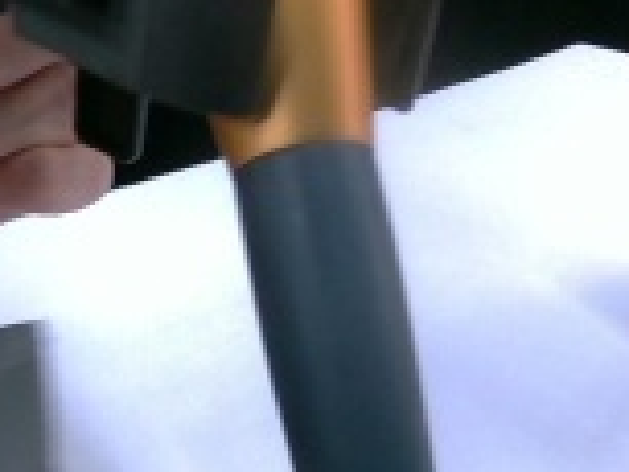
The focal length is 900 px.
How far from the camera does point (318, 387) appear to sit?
98 mm

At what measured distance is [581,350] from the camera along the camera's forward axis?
0.317 m

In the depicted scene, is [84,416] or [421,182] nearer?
[84,416]

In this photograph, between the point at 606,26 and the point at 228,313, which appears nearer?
the point at 228,313

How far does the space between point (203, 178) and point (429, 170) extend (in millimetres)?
136

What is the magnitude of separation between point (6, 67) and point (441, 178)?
0.321 meters

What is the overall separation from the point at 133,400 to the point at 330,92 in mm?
264

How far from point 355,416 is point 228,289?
308mm

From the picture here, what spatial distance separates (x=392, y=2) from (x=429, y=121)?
439mm

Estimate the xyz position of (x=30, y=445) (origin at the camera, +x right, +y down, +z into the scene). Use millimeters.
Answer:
(-28, 21, 88)

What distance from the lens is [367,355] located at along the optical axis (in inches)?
3.84

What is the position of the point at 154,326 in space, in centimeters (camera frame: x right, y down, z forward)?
(-6.9, 3.9, 38.5)

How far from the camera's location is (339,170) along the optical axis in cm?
9.6

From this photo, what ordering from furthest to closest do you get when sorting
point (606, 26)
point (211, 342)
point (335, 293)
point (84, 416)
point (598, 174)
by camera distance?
1. point (606, 26)
2. point (598, 174)
3. point (211, 342)
4. point (84, 416)
5. point (335, 293)

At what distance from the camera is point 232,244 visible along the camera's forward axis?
444mm

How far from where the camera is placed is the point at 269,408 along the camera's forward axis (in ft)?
1.045

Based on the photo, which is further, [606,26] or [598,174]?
[606,26]

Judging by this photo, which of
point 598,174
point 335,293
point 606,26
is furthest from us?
point 606,26

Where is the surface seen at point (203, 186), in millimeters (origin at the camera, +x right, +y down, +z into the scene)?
(-63, -27, 517)

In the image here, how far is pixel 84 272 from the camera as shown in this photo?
0.446m

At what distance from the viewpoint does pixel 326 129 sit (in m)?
0.096

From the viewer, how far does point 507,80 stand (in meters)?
0.586
